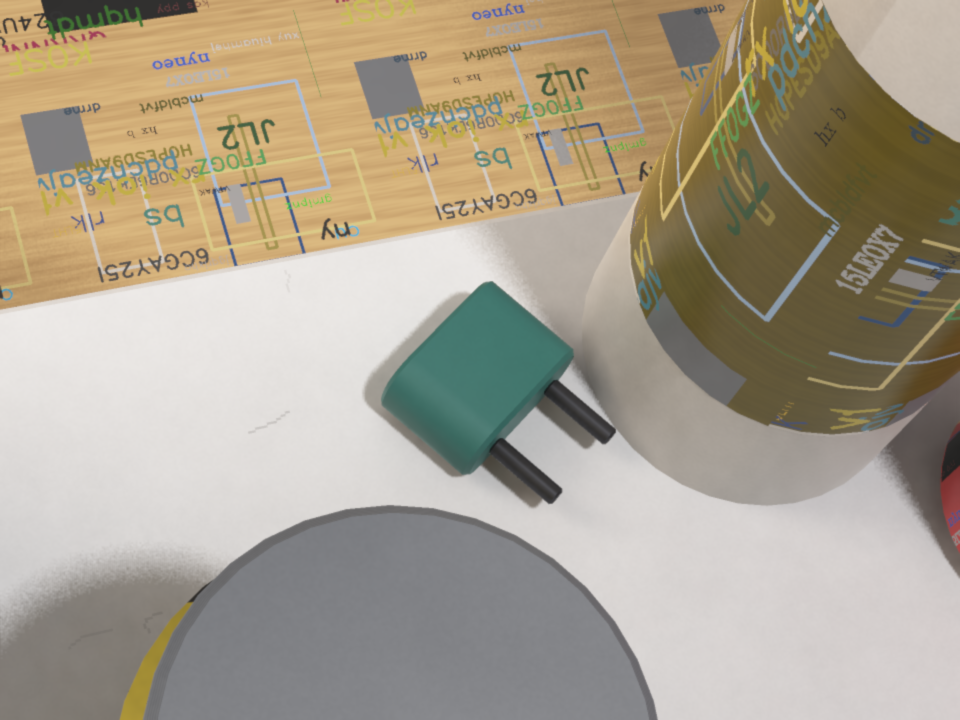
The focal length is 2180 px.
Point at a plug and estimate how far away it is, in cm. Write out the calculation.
Pixel: (487, 386)
Edge pixels: (451, 465), (560, 338)
Apparent size = sqrt((560 - 451)^2 + (465 - 338)^2) = 167 px
True size ≈ 3.6 cm
Distance from the camera = focal length * true size / apparent size = 2180 * 3.6 / 167 = 47.0 cm
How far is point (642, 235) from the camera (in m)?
0.442
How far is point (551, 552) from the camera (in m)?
0.464
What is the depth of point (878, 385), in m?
0.421
